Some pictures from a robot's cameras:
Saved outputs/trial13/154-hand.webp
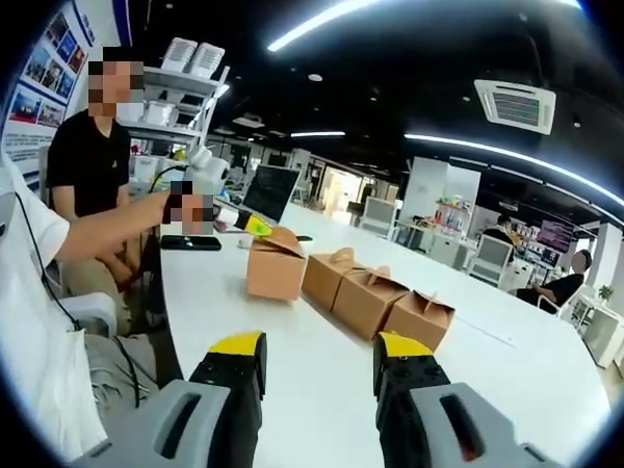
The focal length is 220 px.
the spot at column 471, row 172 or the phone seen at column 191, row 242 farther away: The spot at column 471, row 172
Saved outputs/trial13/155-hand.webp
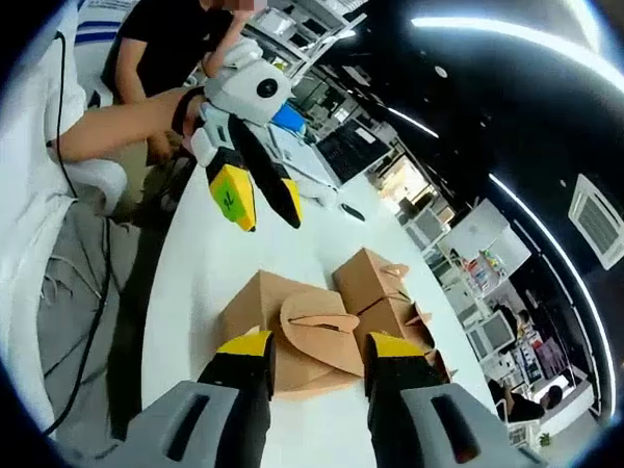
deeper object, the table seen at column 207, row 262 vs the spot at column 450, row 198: The spot at column 450, row 198
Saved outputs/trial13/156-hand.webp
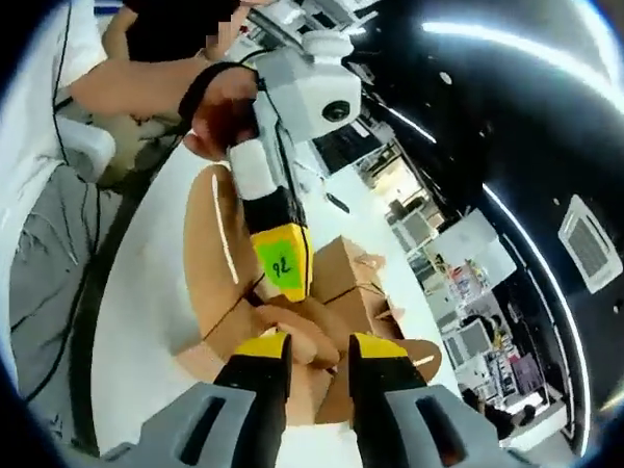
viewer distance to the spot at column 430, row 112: 134.9 inches
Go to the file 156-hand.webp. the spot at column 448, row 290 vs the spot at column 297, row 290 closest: The spot at column 297, row 290
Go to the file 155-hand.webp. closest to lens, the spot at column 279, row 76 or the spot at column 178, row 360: The spot at column 178, row 360
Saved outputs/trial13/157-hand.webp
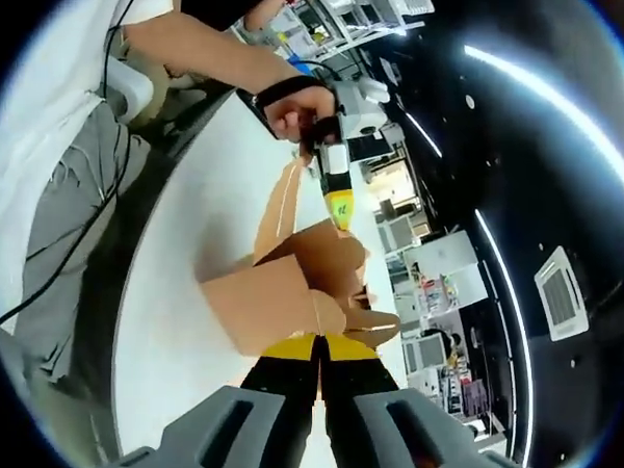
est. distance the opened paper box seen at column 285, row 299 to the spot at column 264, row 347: 2.8 inches
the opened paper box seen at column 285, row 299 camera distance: 7.0 inches
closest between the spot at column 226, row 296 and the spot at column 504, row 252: The spot at column 226, row 296
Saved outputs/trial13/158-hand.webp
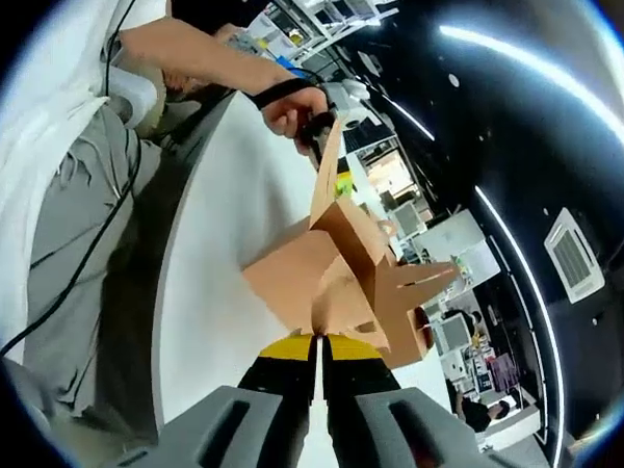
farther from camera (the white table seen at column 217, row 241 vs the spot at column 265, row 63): The spot at column 265, row 63
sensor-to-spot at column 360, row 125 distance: 32.1 inches
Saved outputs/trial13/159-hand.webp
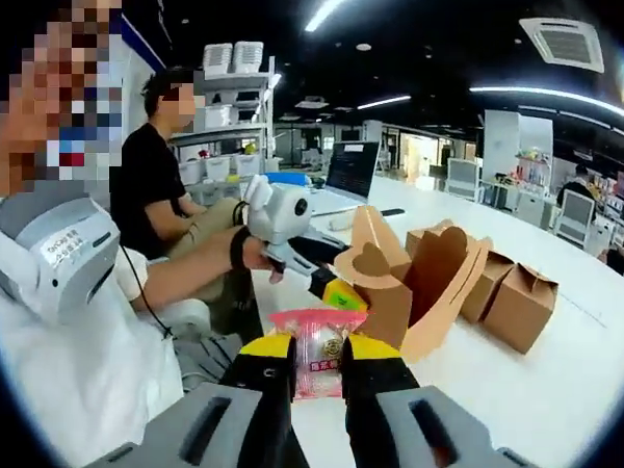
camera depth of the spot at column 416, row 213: 29.9 inches
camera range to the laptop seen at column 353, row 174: 34.5 inches
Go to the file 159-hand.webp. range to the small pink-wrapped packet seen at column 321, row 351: 3.8 inches
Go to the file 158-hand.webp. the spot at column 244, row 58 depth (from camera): 8.7 inches
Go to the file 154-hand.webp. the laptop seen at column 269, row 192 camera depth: 37.0 inches
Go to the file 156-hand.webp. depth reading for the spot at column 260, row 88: 4.6 inches
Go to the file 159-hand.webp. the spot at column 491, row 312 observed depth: 8.6 inches
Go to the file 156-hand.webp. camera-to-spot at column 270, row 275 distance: 4.9 inches
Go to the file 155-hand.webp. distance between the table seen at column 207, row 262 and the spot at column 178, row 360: 4.8 inches
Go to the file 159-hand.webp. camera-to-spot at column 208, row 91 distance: 77.2 inches
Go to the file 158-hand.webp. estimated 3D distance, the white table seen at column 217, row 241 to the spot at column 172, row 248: 1.9 inches
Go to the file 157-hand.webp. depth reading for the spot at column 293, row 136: 9.7 inches
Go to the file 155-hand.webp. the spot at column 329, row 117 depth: 202.9 inches
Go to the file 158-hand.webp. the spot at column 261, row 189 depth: 11.3 inches
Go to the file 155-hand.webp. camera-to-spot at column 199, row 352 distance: 6.2 inches
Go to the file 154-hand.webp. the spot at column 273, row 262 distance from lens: 13.5 inches
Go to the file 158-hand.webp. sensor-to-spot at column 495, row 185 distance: 109.1 inches
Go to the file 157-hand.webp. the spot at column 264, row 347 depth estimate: 7.8 inches
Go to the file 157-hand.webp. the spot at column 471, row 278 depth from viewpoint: 131.6 inches
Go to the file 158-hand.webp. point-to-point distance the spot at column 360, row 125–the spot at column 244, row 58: 27.3 inches
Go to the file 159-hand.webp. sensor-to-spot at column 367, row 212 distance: 11.2 inches
